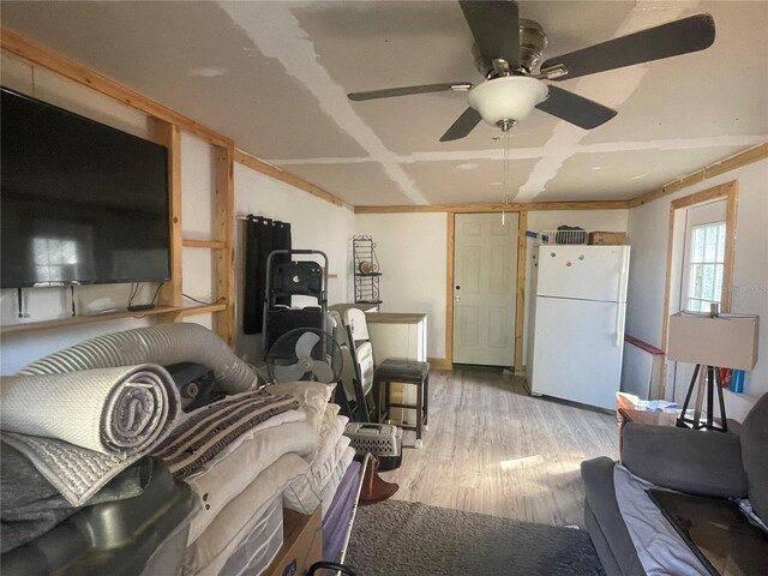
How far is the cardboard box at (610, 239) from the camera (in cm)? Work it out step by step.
Edges: (588, 238), (627, 238)
Physical size ≈ 37.3 cm
Apparent size = 627 - 588 = 39 px
Focal length ≈ 390 px
Distance from the camera = focal length * physical size / apparent size = 390 * 37.3 / 39 = 373.0 cm
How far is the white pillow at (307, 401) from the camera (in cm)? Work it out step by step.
Edges: (265, 388), (334, 388)
Physical size ≈ 24.3 cm
Apparent size = 334 - 265 = 69 px
Distance from the camera = focal length * physical size / apparent size = 390 * 24.3 / 69 = 137.3 cm
